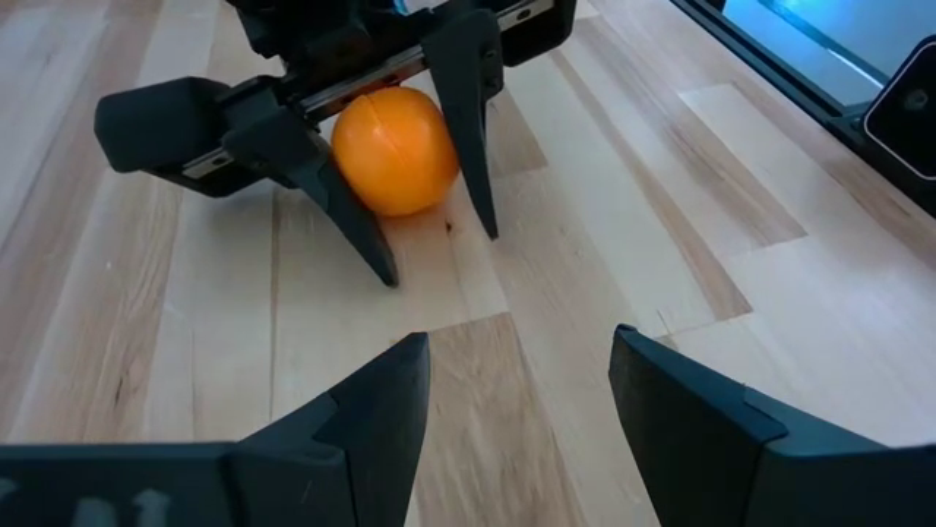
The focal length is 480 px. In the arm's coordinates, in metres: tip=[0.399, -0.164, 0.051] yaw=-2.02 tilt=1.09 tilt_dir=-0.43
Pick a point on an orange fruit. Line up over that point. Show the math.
Orange fruit: at (391, 141)
Where the gripper would land: (510, 451)
Offset right in the picture ≈ -0.040 m
Offset up in the picture ≈ 0.093 m
Picture right, in the arm's axes = (cos(yaw), sin(yaw)) = (cos(-2.02), sin(-2.02)) = (-0.434, -0.901)
Picture up, in the arm's axes = (-sin(yaw), cos(yaw)) = (0.901, -0.434)
Move = offset right * picture right + offset up * picture up = -0.040 * (-0.434, -0.901) + 0.093 * (0.901, -0.434) = (0.101, -0.004) m
Goal = tip + move = (0.399, -0.164) + (0.101, -0.004) = (0.500, -0.168) m
Distance to move = sqrt(0.101^2 + (-0.004)^2) = 0.101 m
Lined up to begin with (within 0.02 m)? 0.101 >= 0.02, so no
